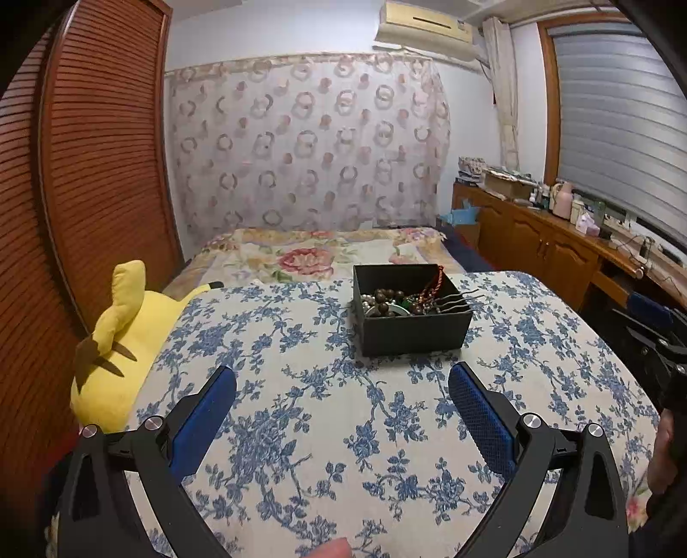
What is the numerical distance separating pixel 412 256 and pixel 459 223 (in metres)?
0.881

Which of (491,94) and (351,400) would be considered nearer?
(351,400)

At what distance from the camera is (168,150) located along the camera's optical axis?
1.583 m

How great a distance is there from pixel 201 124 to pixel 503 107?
2461 millimetres

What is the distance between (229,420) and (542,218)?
171.3cm

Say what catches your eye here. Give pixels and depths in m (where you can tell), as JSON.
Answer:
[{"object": "floral bedspread", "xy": [318, 253], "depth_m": 1.261}, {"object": "yellow plush toy", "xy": [120, 339], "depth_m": 0.411}, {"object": "wooden wardrobe", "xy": [86, 180]}, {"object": "black jewelry box", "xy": [414, 329], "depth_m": 0.280}, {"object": "blue-flowered cloth", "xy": [326, 412], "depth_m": 0.236}, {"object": "red cord bracelet", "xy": [440, 277]}]

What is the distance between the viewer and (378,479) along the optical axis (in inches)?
6.89

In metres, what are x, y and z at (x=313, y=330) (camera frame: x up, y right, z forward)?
(-0.050, -0.039, 0.343)

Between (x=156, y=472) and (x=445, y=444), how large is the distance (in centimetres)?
23.0

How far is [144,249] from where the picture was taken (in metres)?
0.848

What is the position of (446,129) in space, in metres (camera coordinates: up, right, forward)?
(1.396, 0.887, 1.827)

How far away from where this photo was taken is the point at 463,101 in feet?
5.602

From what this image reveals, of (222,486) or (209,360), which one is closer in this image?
(222,486)

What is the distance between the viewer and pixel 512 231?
1.484 meters

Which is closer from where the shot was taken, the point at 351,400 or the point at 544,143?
the point at 351,400

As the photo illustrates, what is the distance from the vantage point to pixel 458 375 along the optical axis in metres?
0.101

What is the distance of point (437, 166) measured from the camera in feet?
6.496

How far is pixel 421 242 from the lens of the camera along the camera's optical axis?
134.9cm
